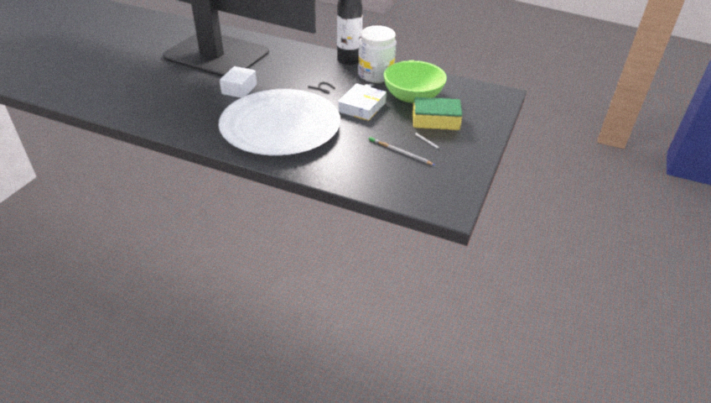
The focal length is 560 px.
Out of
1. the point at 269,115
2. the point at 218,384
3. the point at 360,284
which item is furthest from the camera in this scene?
the point at 360,284

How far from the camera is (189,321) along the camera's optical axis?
1.880 m

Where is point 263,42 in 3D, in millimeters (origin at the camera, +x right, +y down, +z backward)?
(-237, -411, -1455)

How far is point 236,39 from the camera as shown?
1440mm

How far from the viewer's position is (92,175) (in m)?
2.453

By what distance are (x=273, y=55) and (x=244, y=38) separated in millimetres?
130

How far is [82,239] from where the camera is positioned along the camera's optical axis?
2.159 meters

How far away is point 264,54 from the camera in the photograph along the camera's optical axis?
1388 millimetres

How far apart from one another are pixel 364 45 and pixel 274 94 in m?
0.229

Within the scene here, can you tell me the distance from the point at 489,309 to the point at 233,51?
1.202 m

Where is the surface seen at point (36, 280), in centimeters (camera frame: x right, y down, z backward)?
(-113.3, 28.1, -200.0)

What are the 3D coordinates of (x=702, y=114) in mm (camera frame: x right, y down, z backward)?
(1433, -359, -2328)

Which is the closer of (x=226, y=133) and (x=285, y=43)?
(x=226, y=133)

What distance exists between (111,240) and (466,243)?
1.654 meters

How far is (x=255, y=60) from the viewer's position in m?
1.362

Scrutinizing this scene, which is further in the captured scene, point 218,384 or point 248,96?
point 218,384

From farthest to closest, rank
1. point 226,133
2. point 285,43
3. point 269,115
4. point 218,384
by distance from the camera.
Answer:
1. point 218,384
2. point 285,43
3. point 269,115
4. point 226,133

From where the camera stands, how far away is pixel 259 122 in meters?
1.163

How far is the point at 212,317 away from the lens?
6.218 ft

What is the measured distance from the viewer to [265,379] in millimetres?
1726

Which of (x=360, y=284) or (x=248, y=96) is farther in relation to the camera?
(x=360, y=284)

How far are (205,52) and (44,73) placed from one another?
37.1 cm

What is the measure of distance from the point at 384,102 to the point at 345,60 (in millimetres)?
202
